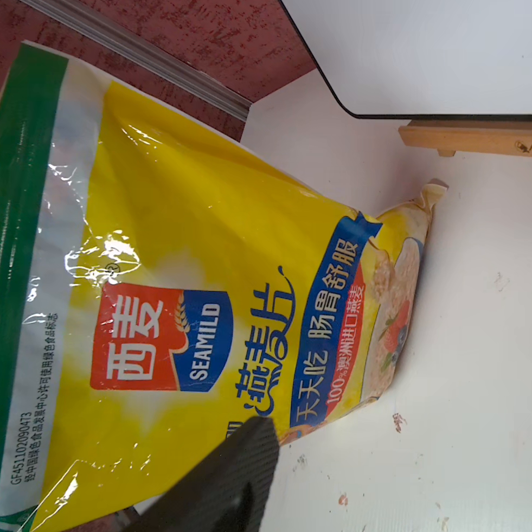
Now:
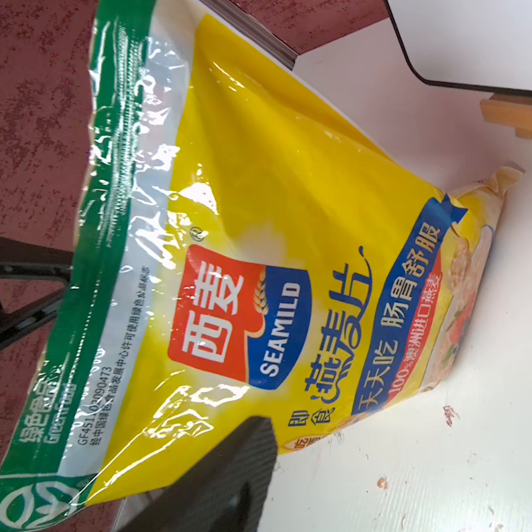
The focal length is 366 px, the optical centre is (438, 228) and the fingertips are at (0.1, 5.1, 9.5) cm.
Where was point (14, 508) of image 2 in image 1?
out of view
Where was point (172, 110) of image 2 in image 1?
[82, 163]
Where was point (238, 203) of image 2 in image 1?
[152, 237]
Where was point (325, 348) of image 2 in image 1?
[251, 358]
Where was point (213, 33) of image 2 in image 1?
[120, 96]
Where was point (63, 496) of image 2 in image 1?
out of view
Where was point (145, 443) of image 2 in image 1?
[84, 468]
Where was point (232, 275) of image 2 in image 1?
[151, 302]
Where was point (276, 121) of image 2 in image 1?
[185, 163]
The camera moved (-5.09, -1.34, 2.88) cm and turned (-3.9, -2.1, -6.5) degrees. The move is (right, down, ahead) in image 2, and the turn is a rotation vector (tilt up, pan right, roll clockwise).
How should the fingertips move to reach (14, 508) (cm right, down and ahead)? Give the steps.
Same point in image 1: out of view, so can't triangulate
Depth by eye ≈ 16.5 cm
Right of the camera ≈ -19.2 cm
Down from the camera ≈ 11.8 cm
From the fingertips = (right, down, depth) − fingertips = (-19.2, 11.8, 16.5) − (0.1, 5.1, 9.5) = (-19.3, 6.7, 7.0) cm
Is that point where the fingertips would close? no
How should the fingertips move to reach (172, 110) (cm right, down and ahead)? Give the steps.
Same point in image 1: (82, 163)
Lens distortion: small
Without the rotation = (82, 163) rotated by (3.9, 2.1, 6.5) degrees = (112, 101)
Shift in x = 112 − 172 = -60 px
Pixels from centre = 112 − 438 = -326 px
Depth = (focal length × move right − pixels from centre × move ahead) ÷ shift = (366 × (-5.09) − (-326) × 2.88) ÷ (-60) = (-1862.94 − (-938.88)) ÷ (-60) = -924.06 ÷ (-60) = 15.4 cm
Right of the camera ≈ -11.3 cm
Down from the camera ≈ -4.6 cm
From the fingertips = (right, down, depth) − fingertips = (-11.3, -4.6, 15.4) − (0.1, 5.1, 9.5) = (-11.4, -9.7, 5.9) cm
Is that point where the fingertips would close? no
